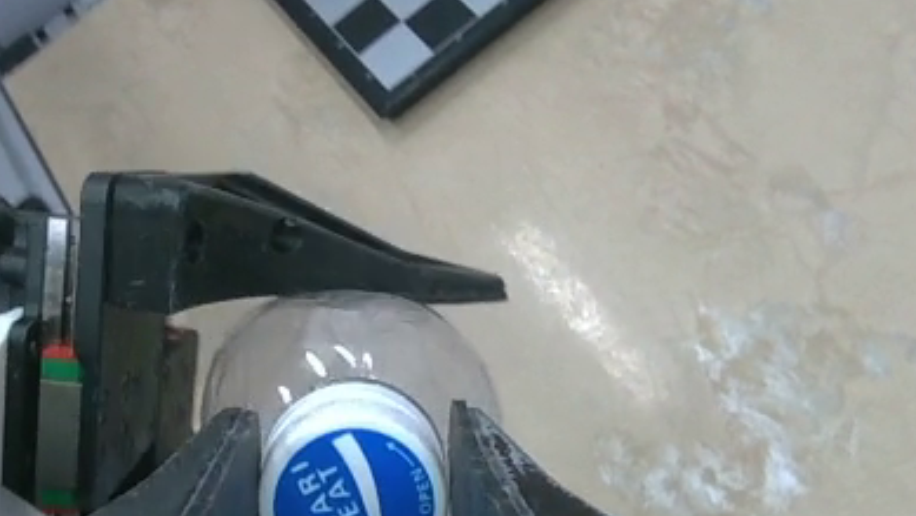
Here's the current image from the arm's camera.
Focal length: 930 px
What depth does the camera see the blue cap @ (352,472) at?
Its depth is about 14.0 cm.
